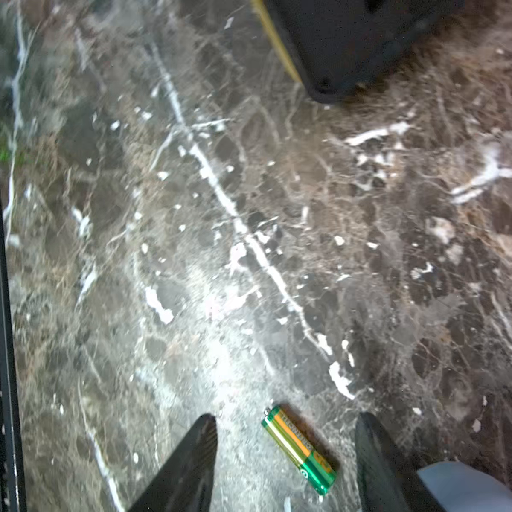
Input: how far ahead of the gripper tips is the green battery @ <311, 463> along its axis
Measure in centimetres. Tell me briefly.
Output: Along the gripper's pointing direction, the green battery @ <311, 463> lies ahead of the fingertips by 3.6cm.
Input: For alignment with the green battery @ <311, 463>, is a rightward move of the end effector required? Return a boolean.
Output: True
